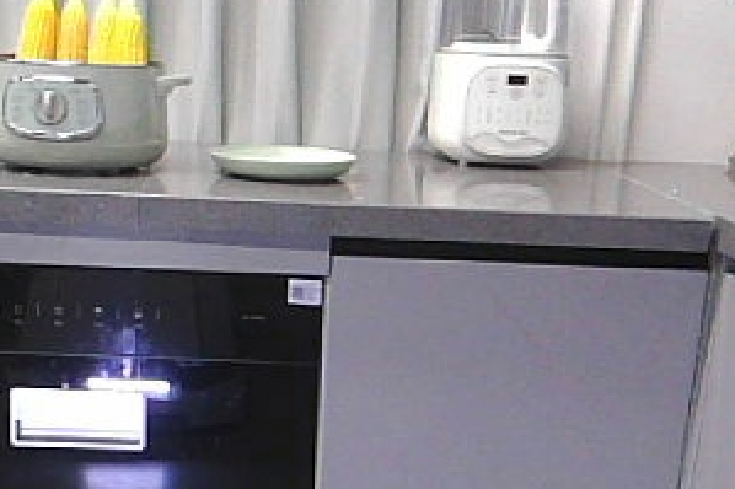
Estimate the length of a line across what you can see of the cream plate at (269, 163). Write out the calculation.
True size ≈ 17.4 cm
Edges: (217, 163), (352, 163)
Apparent size = 352 − 217 = 135 px
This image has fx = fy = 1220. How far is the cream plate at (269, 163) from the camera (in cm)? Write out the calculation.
Distance = focal length × true size ÷ apparent size = 1220 × 17.4 ÷ 135 = 157.2 cm
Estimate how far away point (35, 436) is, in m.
1.488
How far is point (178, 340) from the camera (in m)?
1.475
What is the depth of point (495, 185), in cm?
165.3
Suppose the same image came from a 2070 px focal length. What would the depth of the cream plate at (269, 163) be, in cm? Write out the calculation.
Distance = focal length × true size ÷ apparent size = 2070 × 17.4 ÷ 135 = 266.8 cm
